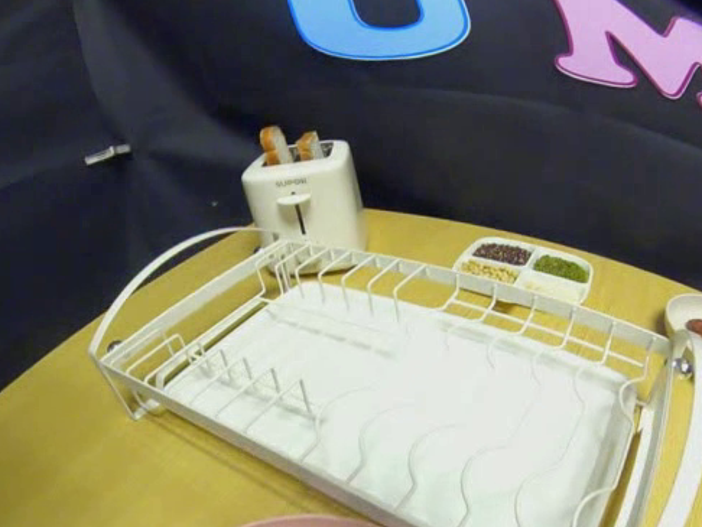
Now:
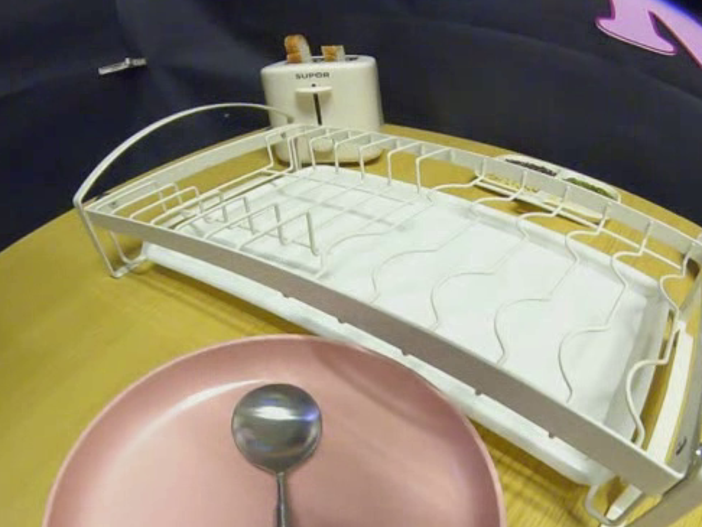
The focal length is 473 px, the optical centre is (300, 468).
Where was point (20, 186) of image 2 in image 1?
[27, 285]
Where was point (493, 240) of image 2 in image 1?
[467, 365]
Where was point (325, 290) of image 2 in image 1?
[317, 472]
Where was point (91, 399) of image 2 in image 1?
out of view
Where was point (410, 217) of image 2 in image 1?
[394, 340]
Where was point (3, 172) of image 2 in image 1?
[7, 278]
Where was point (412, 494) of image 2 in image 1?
out of view
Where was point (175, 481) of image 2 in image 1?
out of view
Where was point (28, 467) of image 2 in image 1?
out of view
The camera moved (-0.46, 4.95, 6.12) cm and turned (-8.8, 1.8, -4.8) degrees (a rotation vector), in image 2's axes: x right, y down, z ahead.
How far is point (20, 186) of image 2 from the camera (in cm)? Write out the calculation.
In image 1: (27, 285)
Lens distortion: too large to triangulate
Estimated depth ≈ 61.4 cm
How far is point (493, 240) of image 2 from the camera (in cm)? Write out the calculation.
In image 1: (467, 365)
Lens distortion: too large to triangulate
Estimated depth ≈ 31.0 cm
